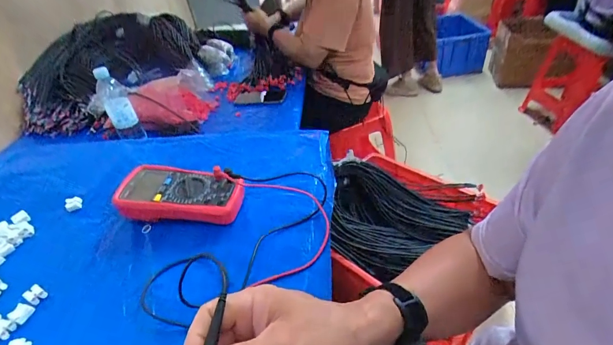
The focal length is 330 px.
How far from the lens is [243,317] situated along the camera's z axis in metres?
0.279

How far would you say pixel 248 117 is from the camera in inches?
39.83

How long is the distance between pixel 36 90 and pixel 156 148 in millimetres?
804

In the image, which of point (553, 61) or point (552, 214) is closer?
point (552, 214)

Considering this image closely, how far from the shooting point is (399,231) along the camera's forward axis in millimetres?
1079

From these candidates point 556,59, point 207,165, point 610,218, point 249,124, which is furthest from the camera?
point 556,59

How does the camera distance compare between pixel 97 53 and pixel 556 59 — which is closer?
pixel 97 53

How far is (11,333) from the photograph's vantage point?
39.0 centimetres

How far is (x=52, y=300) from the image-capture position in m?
0.427

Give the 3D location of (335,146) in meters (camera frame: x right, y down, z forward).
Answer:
(0.125, -0.110, 1.434)

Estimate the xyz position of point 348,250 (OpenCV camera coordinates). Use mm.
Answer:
(127, 232, 998)

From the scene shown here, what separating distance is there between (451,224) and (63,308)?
1020 mm

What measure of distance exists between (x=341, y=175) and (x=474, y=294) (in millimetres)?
723

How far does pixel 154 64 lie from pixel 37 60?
373 mm

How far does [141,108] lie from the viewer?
37.19 inches

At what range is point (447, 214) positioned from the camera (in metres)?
1.092

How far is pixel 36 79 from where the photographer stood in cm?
114.6

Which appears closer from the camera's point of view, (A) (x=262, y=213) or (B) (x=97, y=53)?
(A) (x=262, y=213)

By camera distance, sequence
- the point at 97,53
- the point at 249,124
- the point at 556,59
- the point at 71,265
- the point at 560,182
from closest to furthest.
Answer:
the point at 560,182, the point at 71,265, the point at 249,124, the point at 97,53, the point at 556,59

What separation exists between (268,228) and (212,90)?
0.808 metres

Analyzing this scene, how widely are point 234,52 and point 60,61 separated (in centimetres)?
61.5

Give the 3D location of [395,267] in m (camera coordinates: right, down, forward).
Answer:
(0.264, 0.282, 0.993)

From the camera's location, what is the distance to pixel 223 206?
18.65 inches
